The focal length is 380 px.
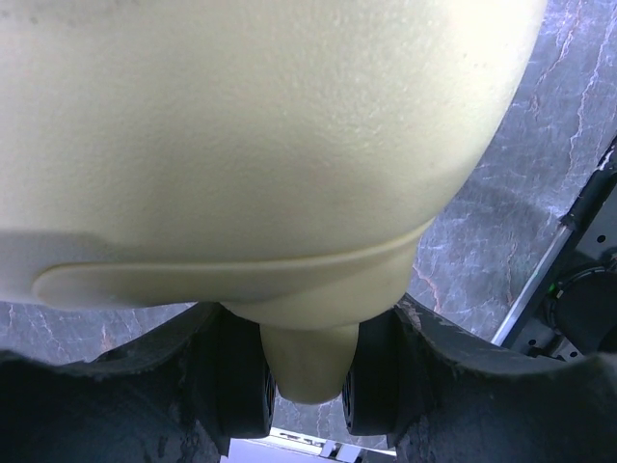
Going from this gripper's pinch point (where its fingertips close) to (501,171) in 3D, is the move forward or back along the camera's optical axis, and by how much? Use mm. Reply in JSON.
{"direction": "forward", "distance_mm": 122}

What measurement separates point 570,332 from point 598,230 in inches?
3.15

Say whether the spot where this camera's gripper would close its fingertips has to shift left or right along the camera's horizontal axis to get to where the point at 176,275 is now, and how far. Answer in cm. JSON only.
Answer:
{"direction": "left", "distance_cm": 2.4}

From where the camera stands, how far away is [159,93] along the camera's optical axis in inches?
2.11

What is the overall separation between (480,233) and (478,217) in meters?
0.01

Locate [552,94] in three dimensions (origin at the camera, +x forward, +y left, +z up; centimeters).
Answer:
(25.1, -16.1, 9.2)

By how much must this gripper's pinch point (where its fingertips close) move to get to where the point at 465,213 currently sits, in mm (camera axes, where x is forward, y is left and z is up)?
(134, -116, 32)

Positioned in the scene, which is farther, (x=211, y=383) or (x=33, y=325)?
(x=33, y=325)

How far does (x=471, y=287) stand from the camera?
0.31 m

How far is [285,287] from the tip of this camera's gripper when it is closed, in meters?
0.07

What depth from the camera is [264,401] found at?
10.5cm

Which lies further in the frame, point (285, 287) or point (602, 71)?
point (602, 71)

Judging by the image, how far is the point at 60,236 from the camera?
6.5 cm

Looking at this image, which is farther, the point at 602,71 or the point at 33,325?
the point at 33,325

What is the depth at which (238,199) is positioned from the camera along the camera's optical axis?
0.06m

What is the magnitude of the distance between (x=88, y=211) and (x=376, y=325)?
7.5 cm

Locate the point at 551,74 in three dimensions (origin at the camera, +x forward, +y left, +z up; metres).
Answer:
(0.246, -0.157, 0.103)

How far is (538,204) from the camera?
280mm

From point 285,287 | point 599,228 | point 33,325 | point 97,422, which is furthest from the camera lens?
point 33,325

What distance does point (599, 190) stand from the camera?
0.905 ft

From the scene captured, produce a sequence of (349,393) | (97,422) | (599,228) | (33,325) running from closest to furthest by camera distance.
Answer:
1. (97,422)
2. (349,393)
3. (599,228)
4. (33,325)

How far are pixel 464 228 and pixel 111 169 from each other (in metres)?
0.27

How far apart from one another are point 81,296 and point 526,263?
312 millimetres

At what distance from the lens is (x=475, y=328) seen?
322 mm

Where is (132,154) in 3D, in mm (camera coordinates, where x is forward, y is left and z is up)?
(57, 28, 12)

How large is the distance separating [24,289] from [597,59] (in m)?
0.32

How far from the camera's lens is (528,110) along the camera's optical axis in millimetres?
255
